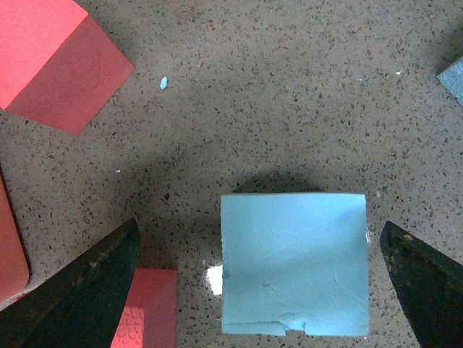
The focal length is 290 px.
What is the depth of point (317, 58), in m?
0.183
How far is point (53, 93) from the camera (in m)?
0.146
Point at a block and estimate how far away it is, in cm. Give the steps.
Location: (293, 264)
Edges: (222, 265), (368, 264)
Size in pixels = √((368 - 222)² + (265 - 264)²) = 146 px
Physical size ≈ 5.7 cm
Distance from the camera = focal length × physical size / size in pixels = 290 × 5.7 / 146 = 11.3 cm
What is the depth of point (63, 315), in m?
0.061
